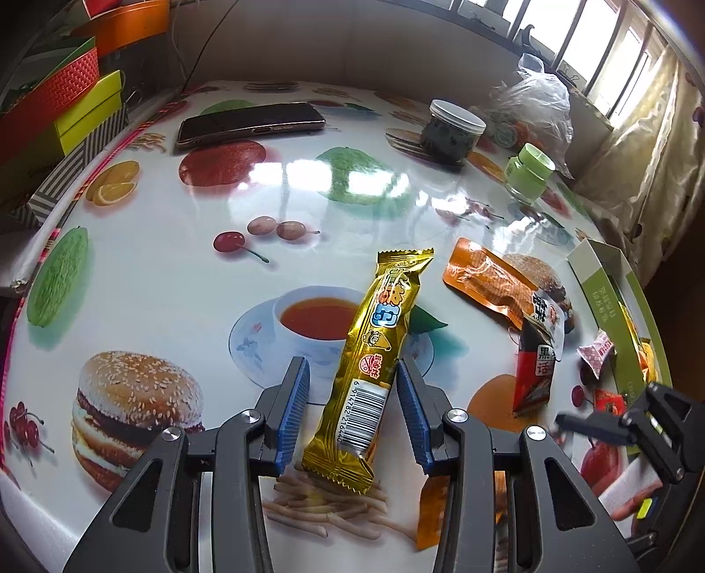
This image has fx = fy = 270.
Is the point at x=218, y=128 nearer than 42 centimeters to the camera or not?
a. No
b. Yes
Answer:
b
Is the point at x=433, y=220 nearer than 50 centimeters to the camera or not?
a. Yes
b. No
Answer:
a
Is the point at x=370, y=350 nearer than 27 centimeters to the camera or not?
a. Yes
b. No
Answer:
a
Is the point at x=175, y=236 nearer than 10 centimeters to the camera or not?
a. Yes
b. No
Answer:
b
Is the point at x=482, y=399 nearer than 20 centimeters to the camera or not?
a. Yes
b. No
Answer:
a
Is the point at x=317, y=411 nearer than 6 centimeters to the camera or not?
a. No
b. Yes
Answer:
a
